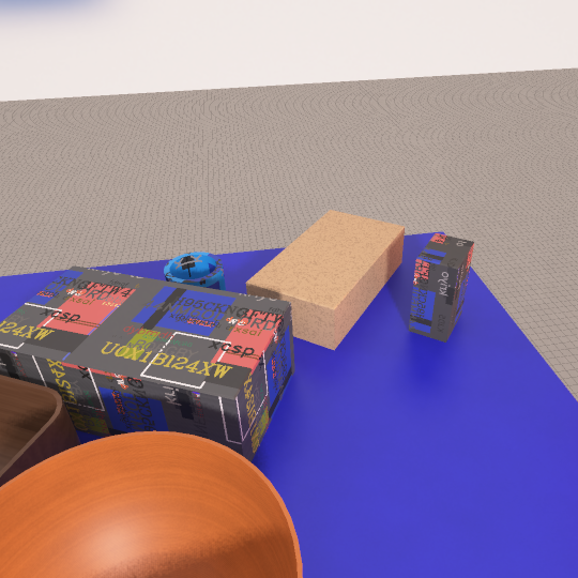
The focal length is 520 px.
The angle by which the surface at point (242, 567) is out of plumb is 42 deg.
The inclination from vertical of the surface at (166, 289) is 90 deg.
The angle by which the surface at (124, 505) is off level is 65 deg.
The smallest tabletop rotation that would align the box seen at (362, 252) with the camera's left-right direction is 59 deg.
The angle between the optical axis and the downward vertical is 55 deg.
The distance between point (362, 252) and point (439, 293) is 2.7 in.
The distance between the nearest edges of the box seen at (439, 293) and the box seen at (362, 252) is 1.4 in.
